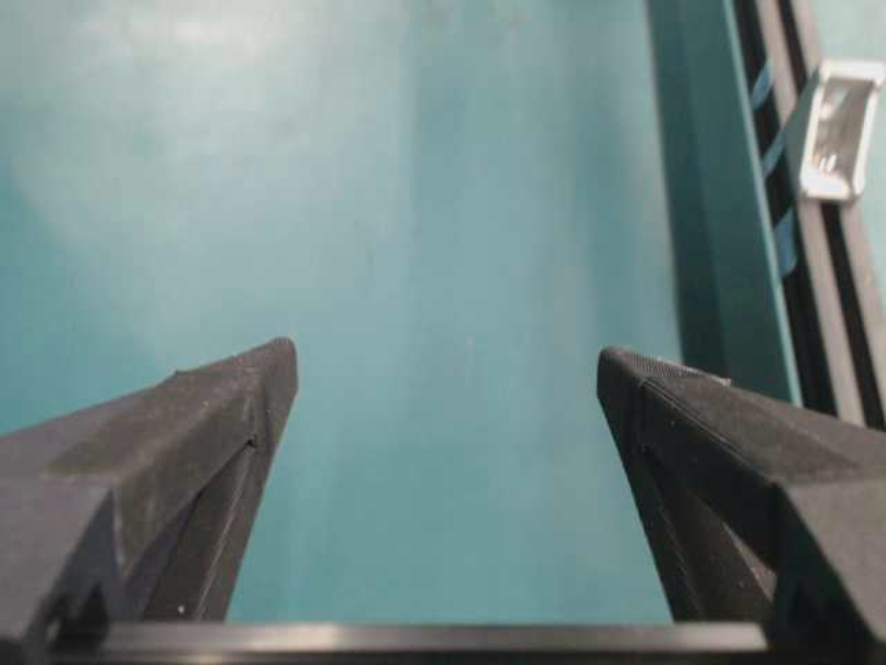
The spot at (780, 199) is 2.7 cm above the table.
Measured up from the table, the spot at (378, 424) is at 0.0 cm.
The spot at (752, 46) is 2.6 cm above the table.
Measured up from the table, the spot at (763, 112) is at 2.5 cm.
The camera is 24.8 cm above the table.
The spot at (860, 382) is 3.5 cm above the table.
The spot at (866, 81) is 6.2 cm above the table.
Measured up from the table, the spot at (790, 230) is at 3.0 cm.
